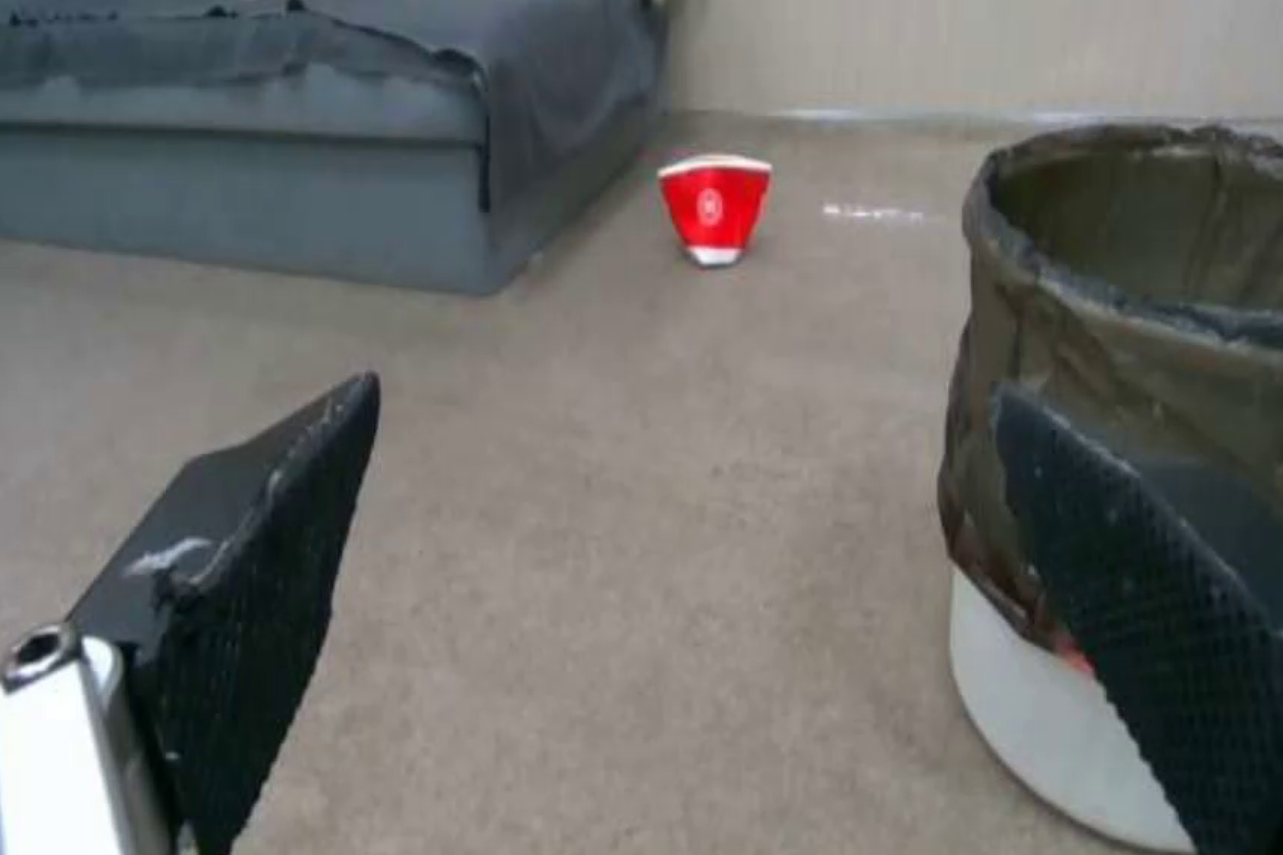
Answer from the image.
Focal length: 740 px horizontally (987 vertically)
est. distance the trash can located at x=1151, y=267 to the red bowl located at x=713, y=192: 58.0 cm
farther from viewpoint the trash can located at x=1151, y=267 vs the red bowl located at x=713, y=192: The red bowl
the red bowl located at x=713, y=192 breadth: 12.5 cm
